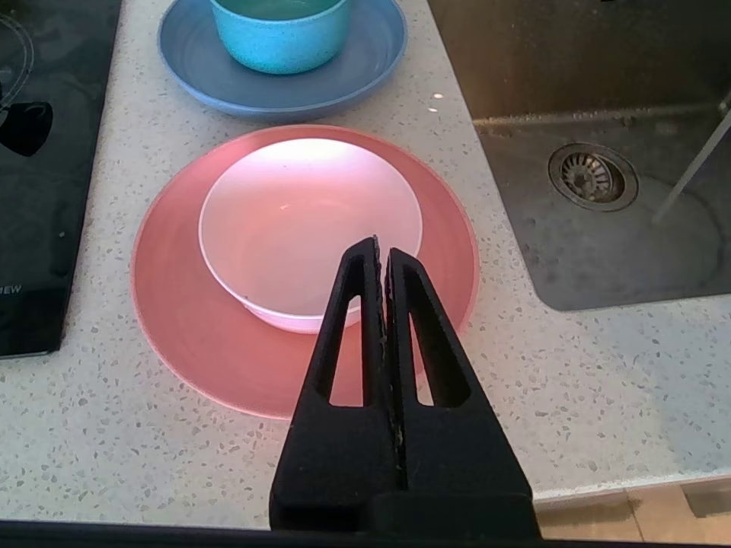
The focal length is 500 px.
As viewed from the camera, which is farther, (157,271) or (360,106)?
(360,106)

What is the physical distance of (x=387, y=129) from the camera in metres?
0.359

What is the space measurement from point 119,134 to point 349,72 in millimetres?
170

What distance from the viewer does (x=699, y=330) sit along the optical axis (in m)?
0.305

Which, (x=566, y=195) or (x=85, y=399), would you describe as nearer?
(x=85, y=399)

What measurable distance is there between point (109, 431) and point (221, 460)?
0.058m

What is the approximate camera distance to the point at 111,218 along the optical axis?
290mm

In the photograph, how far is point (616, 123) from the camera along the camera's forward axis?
666mm

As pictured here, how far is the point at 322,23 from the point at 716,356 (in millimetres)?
314

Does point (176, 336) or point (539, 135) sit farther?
point (539, 135)

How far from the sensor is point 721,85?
2.190ft

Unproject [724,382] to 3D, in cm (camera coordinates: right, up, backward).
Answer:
(19.7, -6.0, -28.4)

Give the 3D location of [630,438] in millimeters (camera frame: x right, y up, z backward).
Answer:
(135, -84, -261)

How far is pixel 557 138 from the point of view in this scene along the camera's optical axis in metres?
0.652

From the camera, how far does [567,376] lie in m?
0.278

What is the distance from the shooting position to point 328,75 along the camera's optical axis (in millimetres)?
366

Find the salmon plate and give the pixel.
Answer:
[183,320]

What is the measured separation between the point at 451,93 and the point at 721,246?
0.402 metres
